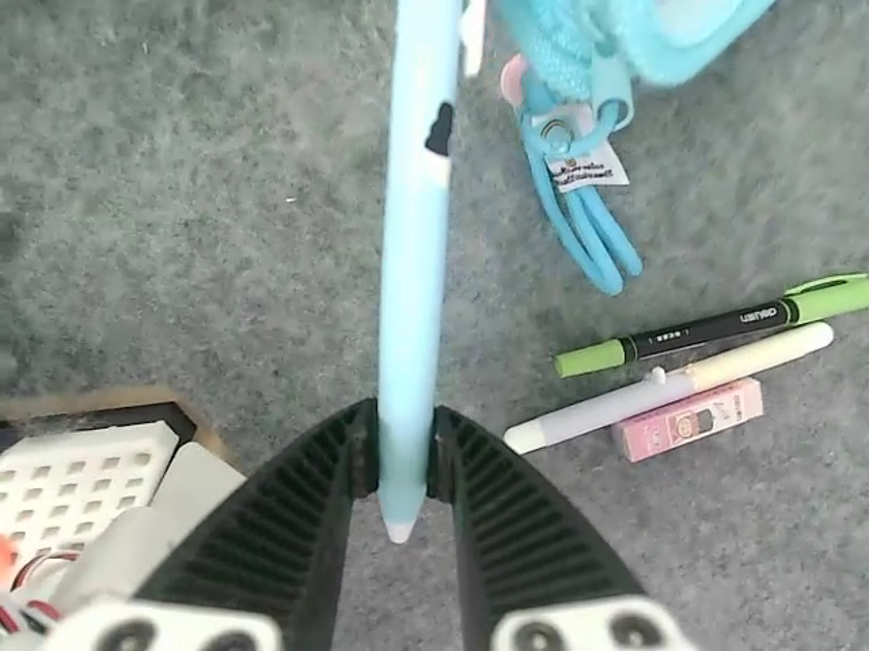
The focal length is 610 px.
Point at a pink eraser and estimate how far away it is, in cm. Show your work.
Location: (646, 434)
Edge pixels: (619, 444), (761, 394)
Apparent span = sqrt((761 - 619)**2 + (444 - 394)**2) = 151 px
True span ~ 6.2 cm
Distance from the camera = focal length * true span / apparent span = 610 * 6.2 / 151 = 25.0 cm
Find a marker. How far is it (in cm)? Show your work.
Location: (661, 387)
Edge pixels: (663, 370), (674, 402)
Apparent span = sqrt((674 - 663)**2 + (402 - 370)**2) = 34 px
True span ~ 1.3 cm
Distance from the camera = focal length * true span / apparent span = 610 * 1.3 / 34 = 23.3 cm
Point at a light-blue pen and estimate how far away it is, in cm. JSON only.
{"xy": [427, 48], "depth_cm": 9.8}
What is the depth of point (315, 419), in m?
0.234
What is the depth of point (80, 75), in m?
0.189
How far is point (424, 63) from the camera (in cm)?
9.9
